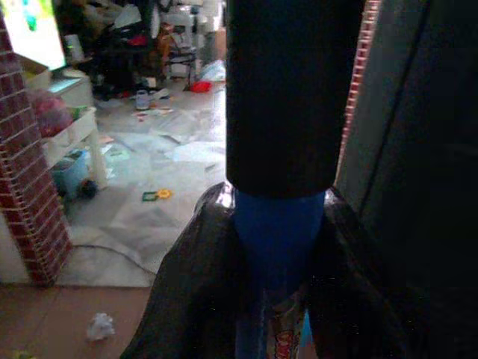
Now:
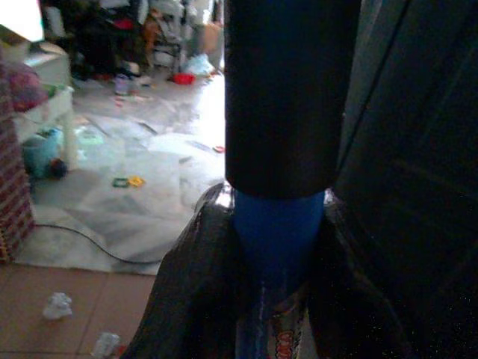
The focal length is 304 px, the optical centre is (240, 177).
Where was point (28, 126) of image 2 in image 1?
[56, 150]
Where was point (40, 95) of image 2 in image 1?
[66, 119]
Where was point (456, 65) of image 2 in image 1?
out of view
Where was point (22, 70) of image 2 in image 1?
[46, 97]
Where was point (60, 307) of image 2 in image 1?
[102, 328]
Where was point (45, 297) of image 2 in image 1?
[88, 318]
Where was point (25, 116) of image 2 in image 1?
[53, 140]
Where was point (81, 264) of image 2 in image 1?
[118, 282]
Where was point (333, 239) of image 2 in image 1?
on the gripper
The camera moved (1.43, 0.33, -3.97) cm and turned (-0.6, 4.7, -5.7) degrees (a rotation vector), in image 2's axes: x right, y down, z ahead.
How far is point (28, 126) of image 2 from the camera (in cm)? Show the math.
Match in image 1: (56, 150)
Lens distortion: small
Without the rotation = (56, 150) rotated by (0.6, -4.7, 5.7) degrees = (24, 125)
Parallax in x = 24 − 28 = -4 px, too small to triangulate
Depth by eye ≈ 103.7 cm
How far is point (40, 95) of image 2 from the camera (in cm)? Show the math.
Match in image 1: (66, 119)
Lens distortion: small
Without the rotation = (66, 119) rotated by (0.6, -4.7, 5.7) degrees = (38, 93)
Parallax in x = 38 − 40 = -2 px, too small to triangulate
Depth by eye ≈ 110.8 cm
